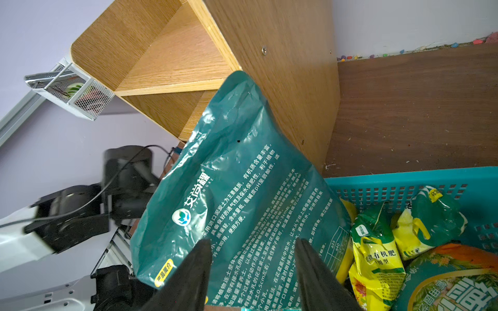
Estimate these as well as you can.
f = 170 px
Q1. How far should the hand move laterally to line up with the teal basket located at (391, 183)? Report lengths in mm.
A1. right: 203

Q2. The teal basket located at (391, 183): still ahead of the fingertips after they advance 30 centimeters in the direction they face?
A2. No

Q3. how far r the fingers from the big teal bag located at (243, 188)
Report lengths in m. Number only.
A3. 0.076

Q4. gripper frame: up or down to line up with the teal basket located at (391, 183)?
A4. down

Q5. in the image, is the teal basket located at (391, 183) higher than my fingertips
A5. Yes

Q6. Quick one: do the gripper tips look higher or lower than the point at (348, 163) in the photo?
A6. Lower

